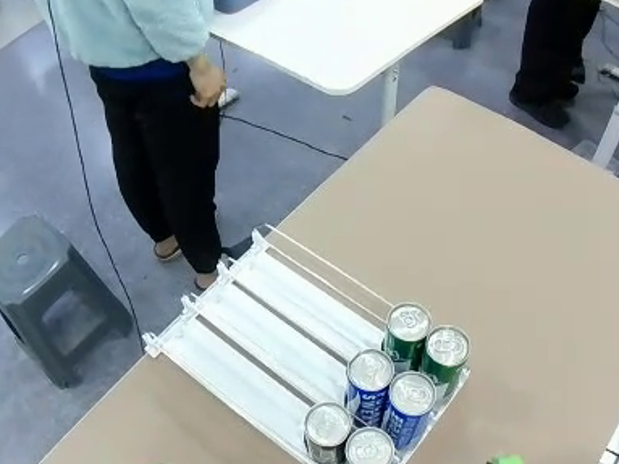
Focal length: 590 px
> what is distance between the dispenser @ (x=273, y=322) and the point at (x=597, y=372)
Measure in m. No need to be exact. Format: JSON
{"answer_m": 0.47}
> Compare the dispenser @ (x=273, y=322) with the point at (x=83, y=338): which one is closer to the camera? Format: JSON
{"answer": "dispenser @ (x=273, y=322)"}
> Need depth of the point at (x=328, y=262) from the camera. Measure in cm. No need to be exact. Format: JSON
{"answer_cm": 88}
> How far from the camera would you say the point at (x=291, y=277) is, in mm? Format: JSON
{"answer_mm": 860}
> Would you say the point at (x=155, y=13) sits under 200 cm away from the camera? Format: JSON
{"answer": true}
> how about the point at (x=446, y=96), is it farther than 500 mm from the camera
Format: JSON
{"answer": true}
